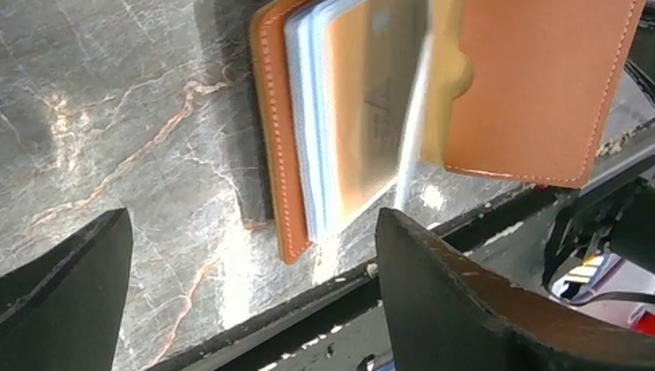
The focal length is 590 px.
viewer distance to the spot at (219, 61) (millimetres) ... 176
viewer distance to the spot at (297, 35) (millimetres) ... 171
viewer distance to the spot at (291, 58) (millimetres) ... 177
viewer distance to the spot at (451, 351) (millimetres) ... 96
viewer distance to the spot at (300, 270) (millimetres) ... 258
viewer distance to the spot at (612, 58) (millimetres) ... 216
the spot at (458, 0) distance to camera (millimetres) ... 216
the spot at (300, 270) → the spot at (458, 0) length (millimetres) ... 127
